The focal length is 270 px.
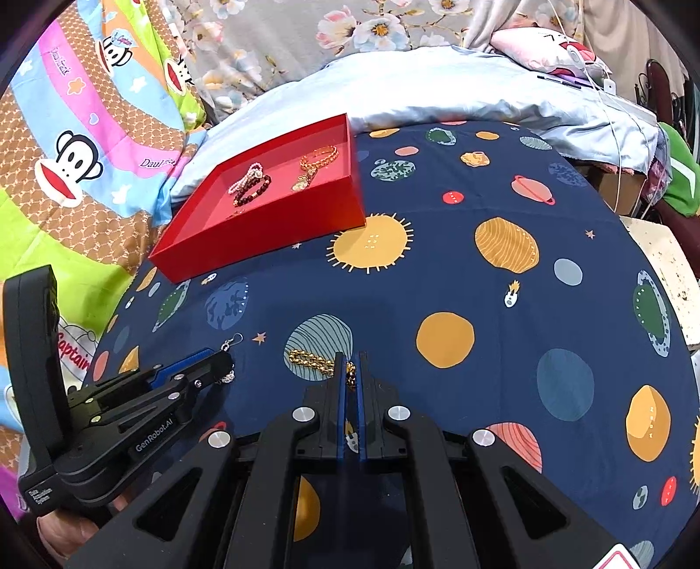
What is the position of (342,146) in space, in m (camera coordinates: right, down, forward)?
(-0.014, -0.224, 0.368)

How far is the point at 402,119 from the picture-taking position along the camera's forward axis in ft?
1.171

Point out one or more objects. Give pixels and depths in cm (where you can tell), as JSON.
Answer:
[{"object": "chain", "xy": [306, 357]}, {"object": "pale blue pillow", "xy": [437, 87], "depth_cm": 40.4}, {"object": "bright cartoon blanket", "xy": [87, 152]}]

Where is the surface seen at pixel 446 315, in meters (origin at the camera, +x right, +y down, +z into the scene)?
(0.058, 0.013, 0.159)

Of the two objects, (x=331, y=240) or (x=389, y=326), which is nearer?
(x=389, y=326)

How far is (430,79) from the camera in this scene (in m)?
0.475

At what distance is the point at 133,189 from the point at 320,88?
639mm

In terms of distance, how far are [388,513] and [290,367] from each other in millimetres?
109

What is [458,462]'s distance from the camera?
6.5 cm

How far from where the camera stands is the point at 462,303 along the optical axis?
0.525 ft

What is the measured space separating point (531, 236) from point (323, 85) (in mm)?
895

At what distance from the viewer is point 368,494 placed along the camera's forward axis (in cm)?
11.0

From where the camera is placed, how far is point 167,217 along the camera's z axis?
1.505 feet

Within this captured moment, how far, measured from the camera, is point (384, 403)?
8.9cm

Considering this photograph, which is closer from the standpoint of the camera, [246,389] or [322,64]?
[246,389]

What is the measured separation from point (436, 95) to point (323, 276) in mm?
401

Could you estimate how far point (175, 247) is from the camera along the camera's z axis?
23.4cm

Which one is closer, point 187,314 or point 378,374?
point 378,374
